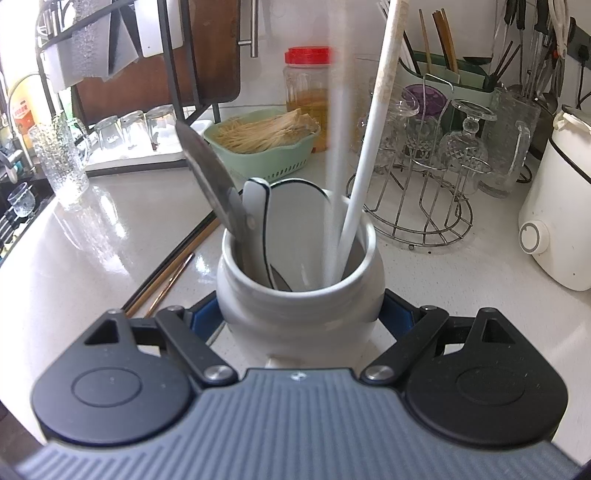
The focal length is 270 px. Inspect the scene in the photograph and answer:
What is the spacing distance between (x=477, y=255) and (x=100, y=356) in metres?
0.337

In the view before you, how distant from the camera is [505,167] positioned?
27.7cm

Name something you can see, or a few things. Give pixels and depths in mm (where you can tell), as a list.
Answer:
- chopsticks [173, 266]: 264 mm
- jar [299, 295]

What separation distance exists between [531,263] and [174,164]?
0.544 meters

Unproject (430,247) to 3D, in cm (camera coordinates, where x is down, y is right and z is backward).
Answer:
(2.3, 14.6, -28.0)

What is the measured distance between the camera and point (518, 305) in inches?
8.38

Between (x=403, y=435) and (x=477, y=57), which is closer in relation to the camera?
(x=403, y=435)

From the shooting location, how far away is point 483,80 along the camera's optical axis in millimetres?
350

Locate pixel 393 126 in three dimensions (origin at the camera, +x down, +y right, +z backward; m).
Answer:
(-0.118, 0.110, -0.293)

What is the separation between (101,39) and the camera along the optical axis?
0.871 ft

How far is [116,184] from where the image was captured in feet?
1.316

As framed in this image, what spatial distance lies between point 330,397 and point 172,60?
0.404m

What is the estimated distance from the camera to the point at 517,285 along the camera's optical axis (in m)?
0.230

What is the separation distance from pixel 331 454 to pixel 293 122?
325 millimetres

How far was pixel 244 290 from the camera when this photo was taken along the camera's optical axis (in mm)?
90

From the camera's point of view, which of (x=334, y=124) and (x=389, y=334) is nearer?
(x=389, y=334)

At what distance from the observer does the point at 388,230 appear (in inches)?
11.86

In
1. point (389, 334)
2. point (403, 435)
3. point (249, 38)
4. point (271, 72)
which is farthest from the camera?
point (271, 72)
